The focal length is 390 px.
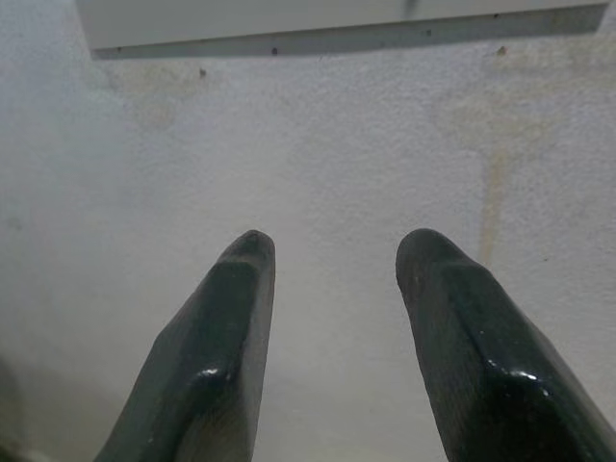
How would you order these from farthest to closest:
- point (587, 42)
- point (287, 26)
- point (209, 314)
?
point (287, 26)
point (587, 42)
point (209, 314)

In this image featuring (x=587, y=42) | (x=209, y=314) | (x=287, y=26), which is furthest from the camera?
(x=287, y=26)

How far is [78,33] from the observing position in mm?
263

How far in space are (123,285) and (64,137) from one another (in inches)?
5.89

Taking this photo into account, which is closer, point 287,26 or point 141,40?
point 287,26

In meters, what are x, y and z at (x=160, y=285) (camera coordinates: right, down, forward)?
(-0.138, 0.053, 0.358)

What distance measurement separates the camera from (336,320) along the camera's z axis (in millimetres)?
287

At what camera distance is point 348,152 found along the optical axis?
22.3 centimetres

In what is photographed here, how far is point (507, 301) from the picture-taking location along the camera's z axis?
67 millimetres

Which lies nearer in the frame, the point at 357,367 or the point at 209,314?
the point at 209,314

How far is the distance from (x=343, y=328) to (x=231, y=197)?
0.126 metres

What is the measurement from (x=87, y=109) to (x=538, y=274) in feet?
1.078

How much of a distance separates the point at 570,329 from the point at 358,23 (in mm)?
204

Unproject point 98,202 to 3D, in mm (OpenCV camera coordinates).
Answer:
(-187, -22, 341)

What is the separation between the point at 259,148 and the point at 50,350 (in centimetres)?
51.2

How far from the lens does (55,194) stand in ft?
1.201

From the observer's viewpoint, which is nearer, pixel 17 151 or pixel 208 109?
pixel 208 109

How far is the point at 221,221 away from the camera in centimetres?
28.9

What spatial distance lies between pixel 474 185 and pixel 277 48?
13.0 centimetres

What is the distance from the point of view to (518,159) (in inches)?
7.46

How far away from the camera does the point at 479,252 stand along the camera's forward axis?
8.63 inches

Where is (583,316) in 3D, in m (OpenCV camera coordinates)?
(0.152, 0.049, 0.213)

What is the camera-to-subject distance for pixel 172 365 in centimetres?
5.8
